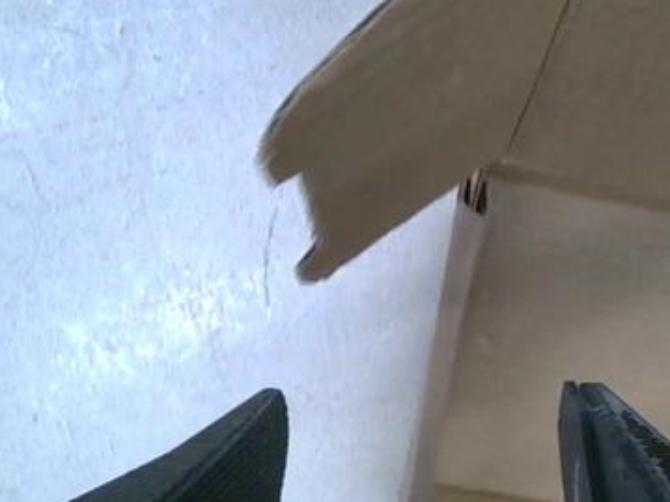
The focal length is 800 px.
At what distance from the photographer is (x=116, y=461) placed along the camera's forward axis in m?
0.238

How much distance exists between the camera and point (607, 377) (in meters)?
0.212

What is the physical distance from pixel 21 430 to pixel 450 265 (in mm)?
129

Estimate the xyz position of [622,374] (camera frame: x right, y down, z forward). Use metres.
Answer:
(0.079, 0.034, 0.211)

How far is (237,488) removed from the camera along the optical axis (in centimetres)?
11.7

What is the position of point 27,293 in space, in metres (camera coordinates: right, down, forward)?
(-0.084, 0.012, 0.240)

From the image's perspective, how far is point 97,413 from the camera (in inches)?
9.40

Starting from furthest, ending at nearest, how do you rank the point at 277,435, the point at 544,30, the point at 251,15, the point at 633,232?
the point at 251,15
the point at 633,232
the point at 277,435
the point at 544,30

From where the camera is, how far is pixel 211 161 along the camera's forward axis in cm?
23.3

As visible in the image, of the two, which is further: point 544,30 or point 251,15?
point 251,15

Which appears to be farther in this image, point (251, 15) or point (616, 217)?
point (251, 15)

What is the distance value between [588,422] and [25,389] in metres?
0.172

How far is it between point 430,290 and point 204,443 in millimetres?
117

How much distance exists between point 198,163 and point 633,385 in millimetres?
136

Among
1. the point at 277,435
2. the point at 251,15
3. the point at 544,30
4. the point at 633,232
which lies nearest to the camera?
the point at 544,30

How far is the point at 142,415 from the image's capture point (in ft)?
0.778

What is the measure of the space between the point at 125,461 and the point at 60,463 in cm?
1.8

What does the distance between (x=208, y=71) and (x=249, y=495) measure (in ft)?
0.463

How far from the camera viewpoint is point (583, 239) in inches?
8.15

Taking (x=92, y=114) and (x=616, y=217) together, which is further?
(x=92, y=114)

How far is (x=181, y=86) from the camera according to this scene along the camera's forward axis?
0.233 m

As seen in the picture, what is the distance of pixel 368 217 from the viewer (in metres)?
0.129

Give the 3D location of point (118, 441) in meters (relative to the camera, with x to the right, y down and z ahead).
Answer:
(-0.059, 0.054, 0.238)
